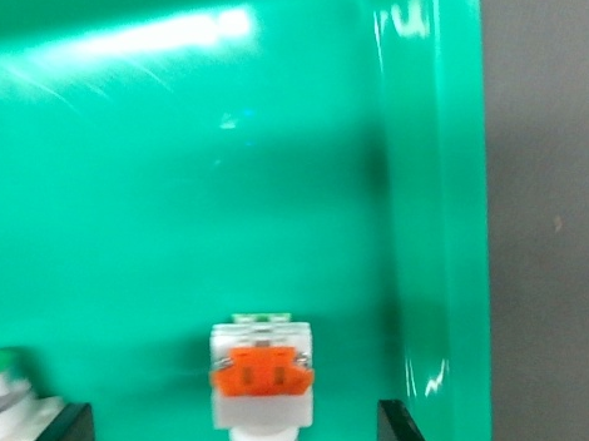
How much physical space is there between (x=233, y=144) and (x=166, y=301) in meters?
0.069

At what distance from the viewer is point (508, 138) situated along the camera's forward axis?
0.187 metres

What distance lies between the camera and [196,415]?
8.27 inches

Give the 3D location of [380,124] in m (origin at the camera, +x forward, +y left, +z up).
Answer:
(0.180, -0.031, 0.034)

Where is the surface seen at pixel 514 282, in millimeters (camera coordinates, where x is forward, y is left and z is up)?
(203, -90, -26)

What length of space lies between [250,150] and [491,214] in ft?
0.320

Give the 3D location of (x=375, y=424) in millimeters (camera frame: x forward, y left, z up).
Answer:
(216, -36, -92)

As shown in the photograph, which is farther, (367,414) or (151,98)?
(367,414)

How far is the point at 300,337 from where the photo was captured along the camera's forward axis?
0.182m

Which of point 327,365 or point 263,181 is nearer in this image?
point 263,181

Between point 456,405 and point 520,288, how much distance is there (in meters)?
0.057

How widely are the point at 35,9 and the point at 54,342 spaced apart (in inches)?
5.03

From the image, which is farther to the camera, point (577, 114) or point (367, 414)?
point (367, 414)

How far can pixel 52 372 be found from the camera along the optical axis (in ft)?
0.657

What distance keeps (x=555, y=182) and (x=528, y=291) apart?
4.6cm

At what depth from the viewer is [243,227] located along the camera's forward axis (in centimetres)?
18.8

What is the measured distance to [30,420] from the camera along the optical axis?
18.7 centimetres

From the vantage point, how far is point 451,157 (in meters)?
0.156

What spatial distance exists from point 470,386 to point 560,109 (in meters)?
0.107

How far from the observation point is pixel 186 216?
0.609 ft

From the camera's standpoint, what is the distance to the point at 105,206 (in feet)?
0.599
